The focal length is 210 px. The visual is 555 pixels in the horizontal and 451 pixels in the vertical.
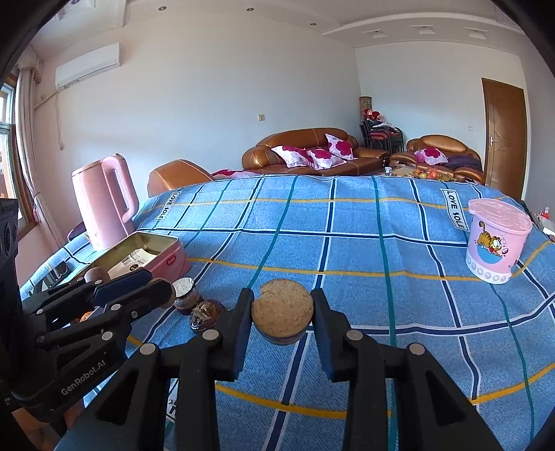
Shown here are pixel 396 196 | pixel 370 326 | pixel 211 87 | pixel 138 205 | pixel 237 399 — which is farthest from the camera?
pixel 211 87

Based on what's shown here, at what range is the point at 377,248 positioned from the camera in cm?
26.6

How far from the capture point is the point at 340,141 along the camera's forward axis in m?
2.853

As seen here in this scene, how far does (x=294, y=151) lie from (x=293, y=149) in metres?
0.058

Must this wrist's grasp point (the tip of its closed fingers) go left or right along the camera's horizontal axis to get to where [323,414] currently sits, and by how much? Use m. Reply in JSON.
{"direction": "right", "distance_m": 0.029}

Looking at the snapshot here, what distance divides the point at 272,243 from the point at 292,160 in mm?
2121

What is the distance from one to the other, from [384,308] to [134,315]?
21.0 cm

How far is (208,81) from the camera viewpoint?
6.348 feet

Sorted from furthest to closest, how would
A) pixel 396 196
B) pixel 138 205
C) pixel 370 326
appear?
pixel 138 205, pixel 396 196, pixel 370 326

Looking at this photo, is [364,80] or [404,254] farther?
[364,80]

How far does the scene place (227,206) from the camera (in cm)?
41.4

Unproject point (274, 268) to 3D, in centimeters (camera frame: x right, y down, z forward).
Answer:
(-0.7, 3.8, 26.8)

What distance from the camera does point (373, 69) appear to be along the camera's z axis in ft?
9.685

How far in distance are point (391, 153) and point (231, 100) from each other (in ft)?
8.927

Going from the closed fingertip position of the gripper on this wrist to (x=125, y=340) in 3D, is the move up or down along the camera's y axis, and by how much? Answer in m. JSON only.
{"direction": "down", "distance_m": 0.020}

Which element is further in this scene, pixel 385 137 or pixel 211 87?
pixel 385 137

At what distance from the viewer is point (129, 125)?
1.617 metres

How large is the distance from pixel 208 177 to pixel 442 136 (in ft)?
11.805

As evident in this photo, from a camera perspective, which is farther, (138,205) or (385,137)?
(385,137)

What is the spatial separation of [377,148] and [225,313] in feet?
13.235

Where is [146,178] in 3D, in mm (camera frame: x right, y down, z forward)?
(-1474, -673, 1955)

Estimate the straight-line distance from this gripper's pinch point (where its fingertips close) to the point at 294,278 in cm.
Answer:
11.9

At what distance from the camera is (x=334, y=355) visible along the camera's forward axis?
0.069m

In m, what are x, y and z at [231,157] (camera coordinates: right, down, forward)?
(-0.611, -1.022, 2.496)

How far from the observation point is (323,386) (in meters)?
0.129

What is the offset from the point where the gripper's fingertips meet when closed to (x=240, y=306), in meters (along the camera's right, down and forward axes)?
(-0.020, -0.004, -0.030)

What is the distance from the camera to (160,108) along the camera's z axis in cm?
174.9
